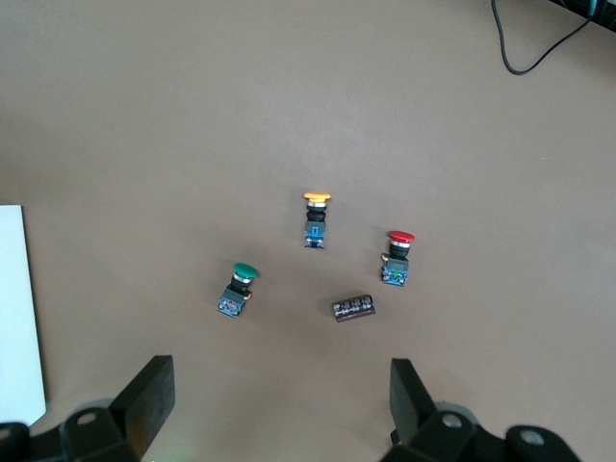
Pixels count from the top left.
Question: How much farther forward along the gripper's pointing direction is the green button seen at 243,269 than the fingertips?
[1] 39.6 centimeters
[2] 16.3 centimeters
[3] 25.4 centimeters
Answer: [1]

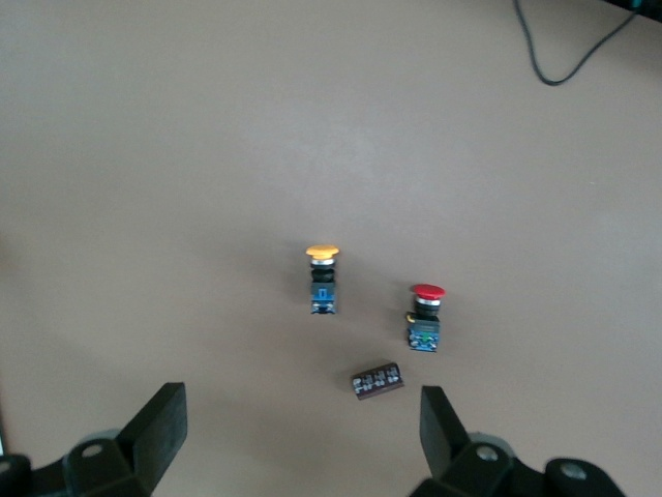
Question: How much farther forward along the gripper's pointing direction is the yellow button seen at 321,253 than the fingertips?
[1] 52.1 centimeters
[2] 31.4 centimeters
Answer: [2]

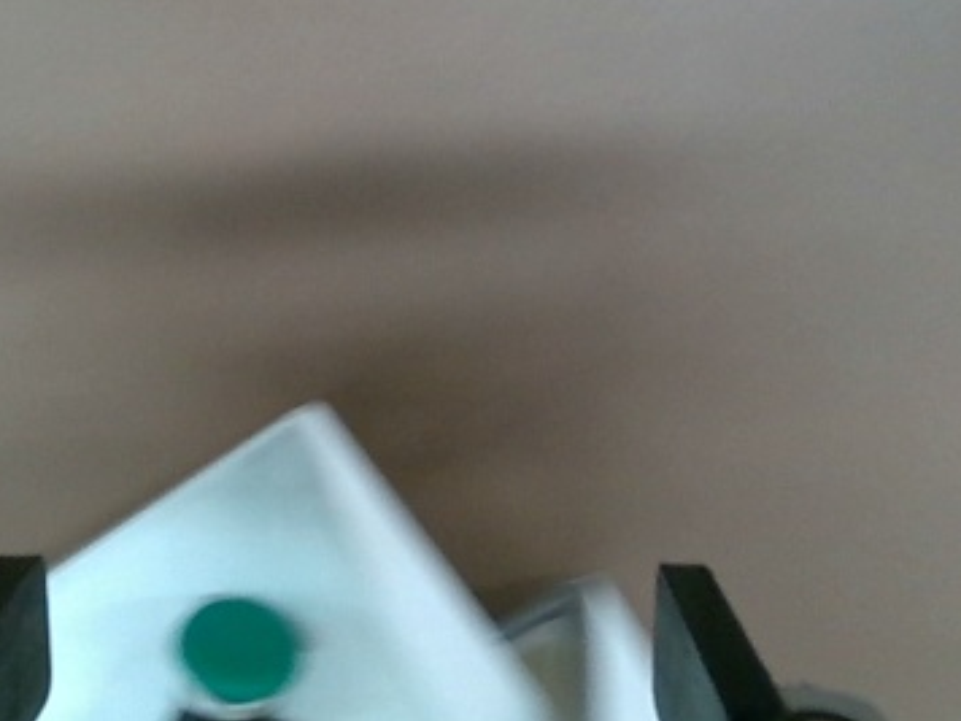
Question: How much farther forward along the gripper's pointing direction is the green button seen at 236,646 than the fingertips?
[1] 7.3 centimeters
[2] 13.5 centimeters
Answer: [2]

